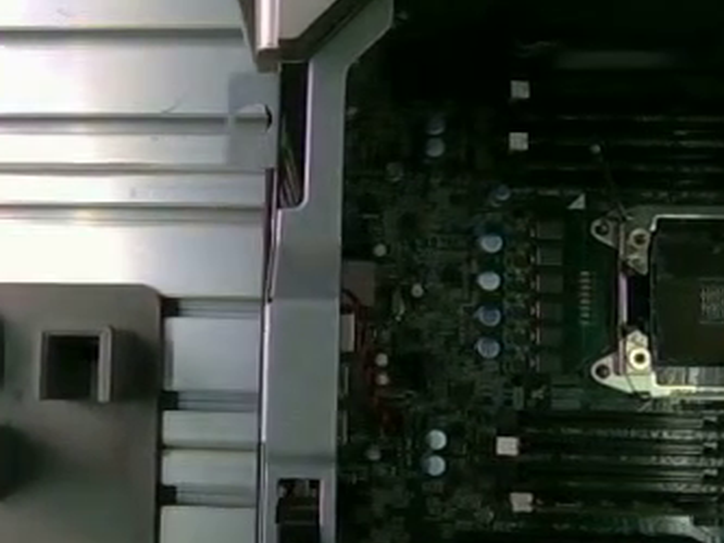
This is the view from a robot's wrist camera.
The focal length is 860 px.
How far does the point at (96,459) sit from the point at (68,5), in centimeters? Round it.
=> 20 cm
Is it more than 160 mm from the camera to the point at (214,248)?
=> Yes
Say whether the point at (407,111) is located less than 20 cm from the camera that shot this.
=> No
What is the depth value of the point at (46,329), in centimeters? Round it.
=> 31 cm
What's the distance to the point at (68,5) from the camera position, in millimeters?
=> 377 mm
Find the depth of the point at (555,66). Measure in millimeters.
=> 346 mm
